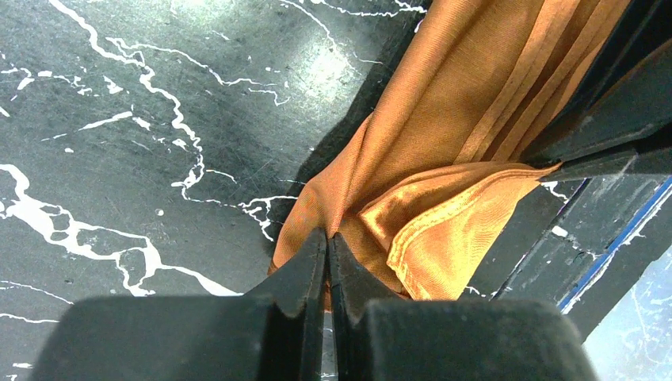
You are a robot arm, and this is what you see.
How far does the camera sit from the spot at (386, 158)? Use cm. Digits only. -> 15.6
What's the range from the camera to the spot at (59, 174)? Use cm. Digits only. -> 12.8
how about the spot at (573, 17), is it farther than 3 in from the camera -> Yes.
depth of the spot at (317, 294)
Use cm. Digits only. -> 7.9
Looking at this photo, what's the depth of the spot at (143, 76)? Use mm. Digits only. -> 123
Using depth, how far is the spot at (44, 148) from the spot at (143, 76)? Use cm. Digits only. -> 4.5
